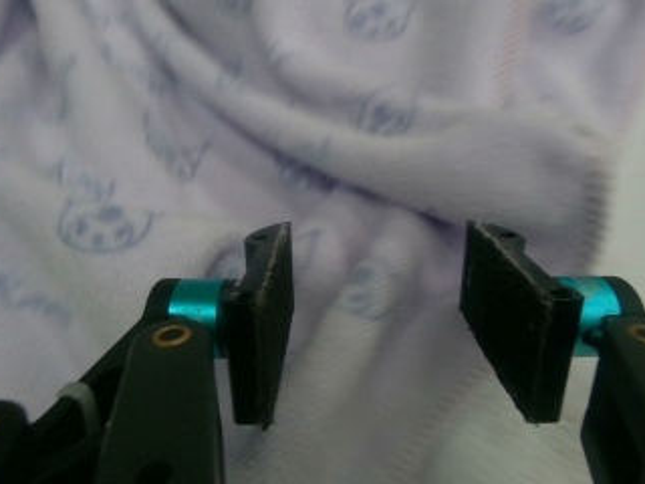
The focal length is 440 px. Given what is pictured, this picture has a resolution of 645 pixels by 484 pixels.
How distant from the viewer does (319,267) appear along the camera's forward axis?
12.8cm

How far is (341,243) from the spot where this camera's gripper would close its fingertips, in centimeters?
2.3

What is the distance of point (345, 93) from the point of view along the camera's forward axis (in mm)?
147

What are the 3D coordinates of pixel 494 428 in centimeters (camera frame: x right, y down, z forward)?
(3.9, 4.2, 9.8)

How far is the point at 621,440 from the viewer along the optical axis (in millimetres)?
61

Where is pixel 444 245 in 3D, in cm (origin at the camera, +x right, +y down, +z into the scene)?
(3.7, 0.1, 13.1)

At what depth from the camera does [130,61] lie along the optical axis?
172mm

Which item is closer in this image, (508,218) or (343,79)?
(508,218)

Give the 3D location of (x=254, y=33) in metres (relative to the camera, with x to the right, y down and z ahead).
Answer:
(-0.024, -0.075, 0.157)

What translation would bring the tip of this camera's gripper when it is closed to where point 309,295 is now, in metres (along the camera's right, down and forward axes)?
(-0.015, 0.009, 0.012)

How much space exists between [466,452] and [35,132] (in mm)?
185

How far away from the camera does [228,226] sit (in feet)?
0.450

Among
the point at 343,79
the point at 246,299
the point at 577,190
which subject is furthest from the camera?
the point at 343,79

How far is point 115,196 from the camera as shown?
5.91 inches

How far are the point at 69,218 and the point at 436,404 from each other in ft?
0.397

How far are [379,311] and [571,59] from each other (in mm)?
146

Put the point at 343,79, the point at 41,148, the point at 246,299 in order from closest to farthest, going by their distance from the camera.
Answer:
the point at 246,299 → the point at 343,79 → the point at 41,148

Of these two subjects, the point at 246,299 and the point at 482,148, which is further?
the point at 482,148

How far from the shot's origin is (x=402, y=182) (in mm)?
128

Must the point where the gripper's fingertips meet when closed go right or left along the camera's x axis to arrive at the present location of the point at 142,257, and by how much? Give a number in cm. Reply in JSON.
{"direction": "left", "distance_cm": 6.3}

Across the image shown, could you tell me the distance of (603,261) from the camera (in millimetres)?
133

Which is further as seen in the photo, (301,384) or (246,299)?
(301,384)

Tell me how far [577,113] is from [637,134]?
2.2 cm

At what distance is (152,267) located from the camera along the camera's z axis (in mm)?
123

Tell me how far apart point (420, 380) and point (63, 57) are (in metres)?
0.180

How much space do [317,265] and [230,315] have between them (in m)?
0.056

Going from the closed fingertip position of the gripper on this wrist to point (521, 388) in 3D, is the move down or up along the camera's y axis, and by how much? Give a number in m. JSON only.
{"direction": "down", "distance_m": 0.020}
